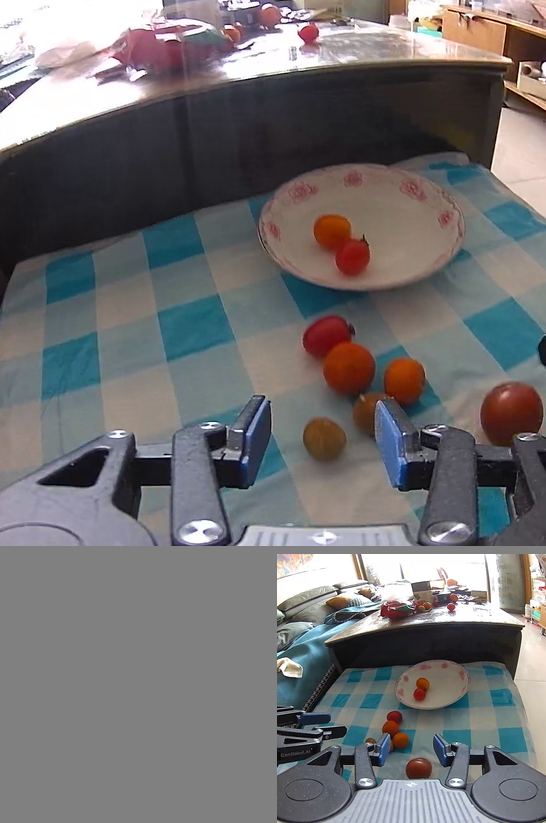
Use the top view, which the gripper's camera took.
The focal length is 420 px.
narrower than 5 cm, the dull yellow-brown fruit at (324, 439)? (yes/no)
yes
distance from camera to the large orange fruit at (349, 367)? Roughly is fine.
It's 26 cm away.
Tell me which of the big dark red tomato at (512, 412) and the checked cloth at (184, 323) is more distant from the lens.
The checked cloth sits farther back.
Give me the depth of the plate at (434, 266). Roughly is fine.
It's 32 cm away.
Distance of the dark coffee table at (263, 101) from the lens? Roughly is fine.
About 36 cm from the camera.
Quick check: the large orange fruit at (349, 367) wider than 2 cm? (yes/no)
yes
